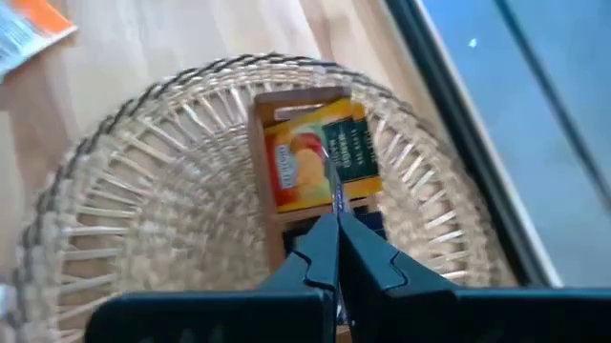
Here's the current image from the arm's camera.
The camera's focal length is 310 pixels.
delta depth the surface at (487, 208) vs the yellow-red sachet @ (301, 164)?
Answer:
Approximately 2.9 inches.
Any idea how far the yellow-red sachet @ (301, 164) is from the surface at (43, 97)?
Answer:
Approximately 8.6 inches.
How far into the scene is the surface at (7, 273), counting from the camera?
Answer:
Approximately 8.4 inches.
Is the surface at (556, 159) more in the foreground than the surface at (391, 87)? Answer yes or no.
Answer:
No.
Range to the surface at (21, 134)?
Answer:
Approximately 9.3 inches.
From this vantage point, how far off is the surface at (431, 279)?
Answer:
Approximately 2.5 inches.
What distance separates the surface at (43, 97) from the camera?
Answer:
Approximately 9.7 inches.
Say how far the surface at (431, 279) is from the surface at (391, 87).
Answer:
Approximately 10.9 inches.
